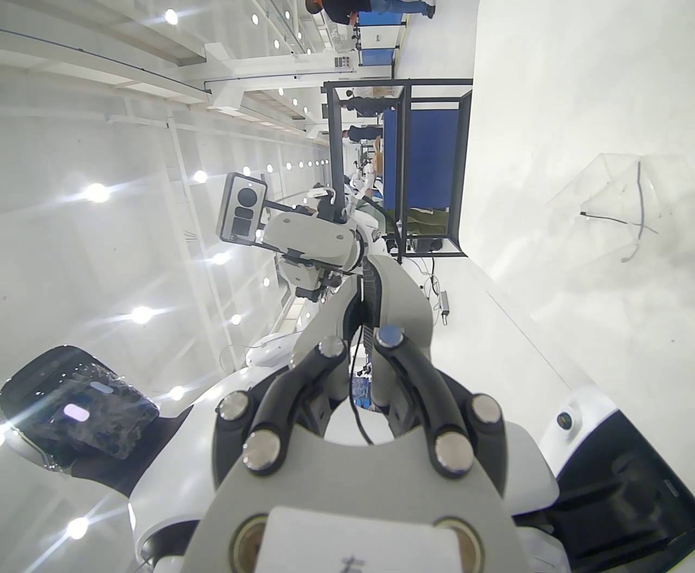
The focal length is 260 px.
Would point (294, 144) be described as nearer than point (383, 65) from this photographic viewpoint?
No

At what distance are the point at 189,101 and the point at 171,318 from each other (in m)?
3.608

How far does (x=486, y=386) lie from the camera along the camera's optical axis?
1.940 metres

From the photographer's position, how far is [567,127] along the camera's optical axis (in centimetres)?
32.8

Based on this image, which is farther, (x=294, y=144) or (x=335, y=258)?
(x=294, y=144)

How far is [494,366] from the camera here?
1838mm

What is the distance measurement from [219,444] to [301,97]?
7.573 m

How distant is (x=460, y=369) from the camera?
244.8 cm

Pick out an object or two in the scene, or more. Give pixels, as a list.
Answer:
- thin black strap (360,325)
- clear tray (613,218)

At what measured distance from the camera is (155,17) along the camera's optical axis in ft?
10.078

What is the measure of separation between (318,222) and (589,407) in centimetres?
86.5

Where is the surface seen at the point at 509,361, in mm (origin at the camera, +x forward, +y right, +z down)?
(1653, 974, 565)

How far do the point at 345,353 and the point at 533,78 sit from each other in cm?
52.8

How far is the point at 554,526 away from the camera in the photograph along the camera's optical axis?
1.269 feet

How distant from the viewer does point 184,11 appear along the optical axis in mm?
3464

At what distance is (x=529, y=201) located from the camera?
1.373 feet

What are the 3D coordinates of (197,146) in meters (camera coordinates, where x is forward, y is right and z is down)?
(4.390, -2.827, -2.227)

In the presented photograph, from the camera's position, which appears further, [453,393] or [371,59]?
[371,59]
